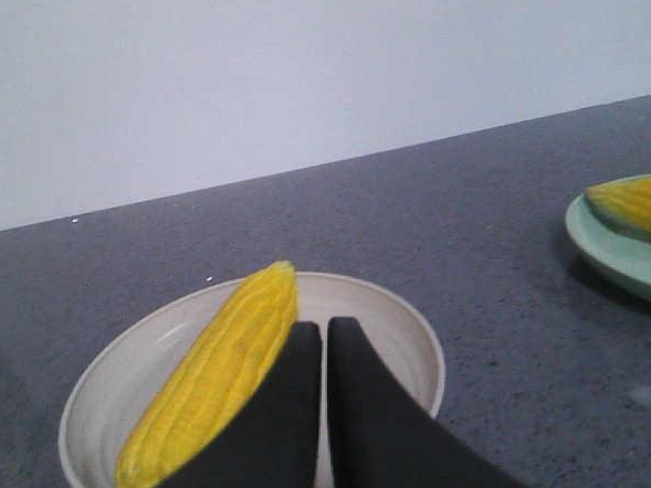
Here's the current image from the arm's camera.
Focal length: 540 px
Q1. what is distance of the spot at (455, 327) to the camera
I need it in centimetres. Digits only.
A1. 34.6

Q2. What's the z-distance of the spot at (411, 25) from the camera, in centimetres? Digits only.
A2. 60.2

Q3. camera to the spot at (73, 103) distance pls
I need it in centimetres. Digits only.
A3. 55.2

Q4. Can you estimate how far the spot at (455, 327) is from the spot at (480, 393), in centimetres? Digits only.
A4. 5.8

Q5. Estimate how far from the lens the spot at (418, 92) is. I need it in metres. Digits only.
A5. 0.633

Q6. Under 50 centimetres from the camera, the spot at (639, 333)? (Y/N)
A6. Y

